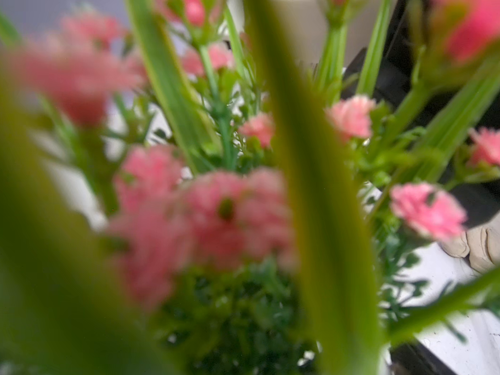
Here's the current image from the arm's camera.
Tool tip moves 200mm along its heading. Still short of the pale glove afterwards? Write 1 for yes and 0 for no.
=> 1
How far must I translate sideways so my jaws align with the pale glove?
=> Right by 326mm
